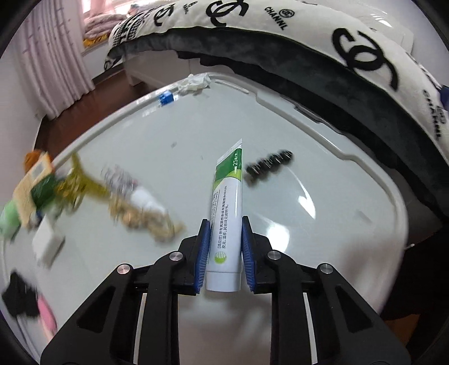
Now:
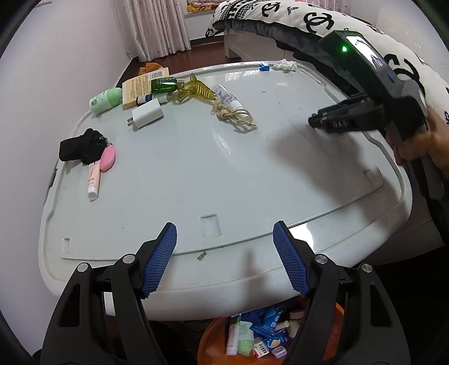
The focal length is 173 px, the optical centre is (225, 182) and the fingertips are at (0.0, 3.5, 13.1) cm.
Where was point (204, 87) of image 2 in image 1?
[90, 177]
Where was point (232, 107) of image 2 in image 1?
[137, 204]
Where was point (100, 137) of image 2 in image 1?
[25, 289]
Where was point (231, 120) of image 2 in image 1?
[145, 225]
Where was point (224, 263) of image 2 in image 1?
out of view
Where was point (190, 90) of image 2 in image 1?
[77, 186]
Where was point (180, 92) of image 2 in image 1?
[66, 193]
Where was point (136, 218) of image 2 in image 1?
out of view
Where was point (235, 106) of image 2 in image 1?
[140, 202]
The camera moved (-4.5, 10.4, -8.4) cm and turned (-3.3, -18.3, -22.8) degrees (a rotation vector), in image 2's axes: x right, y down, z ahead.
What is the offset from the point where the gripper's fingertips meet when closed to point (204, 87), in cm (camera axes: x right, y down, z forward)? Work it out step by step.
Match in image 1: (90, 177)
Lens distortion: too large to triangulate
Depth ≈ 26.7 cm
Right of the camera ≈ -3.7 cm
Down from the camera ≈ -16.5 cm
Offset = (right, down, depth) − fingertips = (-3.7, -16.5, 26.7) − (0.0, 3.5, 13.1) = (-3.7, -20.0, 13.6) cm
Between the fingers? no
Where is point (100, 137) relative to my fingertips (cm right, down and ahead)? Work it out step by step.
Match in image 1: (25, 289)
Lens distortion: too large to triangulate
Depth ≈ 23.6 cm
Right of the camera ≈ -22.0 cm
Down from the camera ≈ -7.8 cm
Offset = (right, down, depth) − fingertips = (-22.0, -7.8, 23.6) − (0.0, 3.5, 13.1) = (-22.0, -11.3, 10.5) cm
Between the fingers? no
